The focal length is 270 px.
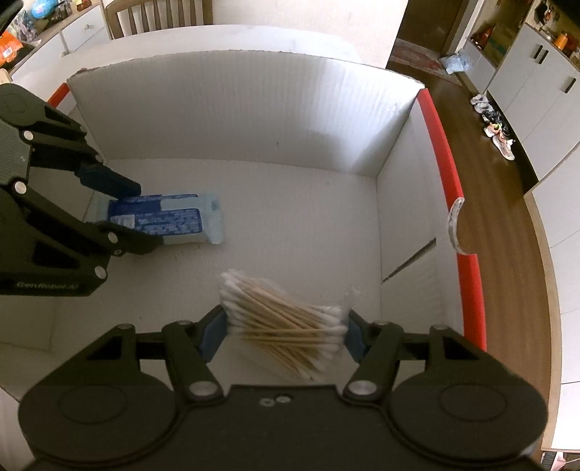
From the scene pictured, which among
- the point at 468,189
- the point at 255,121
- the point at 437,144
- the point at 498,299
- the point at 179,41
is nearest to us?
the point at 437,144

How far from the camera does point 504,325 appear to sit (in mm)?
859

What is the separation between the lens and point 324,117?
0.170 meters

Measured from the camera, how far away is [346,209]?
205 millimetres

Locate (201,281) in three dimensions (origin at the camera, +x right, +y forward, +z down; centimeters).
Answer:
(-5.6, 17.6, 2.4)

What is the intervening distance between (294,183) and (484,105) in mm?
2038

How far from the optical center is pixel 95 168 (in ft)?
0.440

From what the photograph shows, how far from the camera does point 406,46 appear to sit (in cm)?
159.6

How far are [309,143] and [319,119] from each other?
2.4 centimetres

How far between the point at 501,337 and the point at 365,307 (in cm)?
116.8

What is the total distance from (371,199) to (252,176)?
9.9 cm

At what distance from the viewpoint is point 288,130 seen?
7.23 inches

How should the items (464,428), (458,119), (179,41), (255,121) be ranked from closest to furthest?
(464,428) < (255,121) < (179,41) < (458,119)

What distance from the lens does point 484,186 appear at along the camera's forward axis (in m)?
1.138

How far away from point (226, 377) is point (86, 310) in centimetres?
12.0

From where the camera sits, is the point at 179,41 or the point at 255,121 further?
the point at 179,41

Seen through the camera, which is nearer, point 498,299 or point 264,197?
point 264,197

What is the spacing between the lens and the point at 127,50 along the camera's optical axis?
317 mm

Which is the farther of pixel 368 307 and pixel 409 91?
pixel 368 307

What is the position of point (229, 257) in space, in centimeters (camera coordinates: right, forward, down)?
(-3.8, 18.3, 0.8)

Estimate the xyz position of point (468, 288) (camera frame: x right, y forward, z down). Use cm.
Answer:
(8.2, 9.9, 1.9)

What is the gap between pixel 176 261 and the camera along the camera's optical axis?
0.588 feet

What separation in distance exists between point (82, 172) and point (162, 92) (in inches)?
3.03
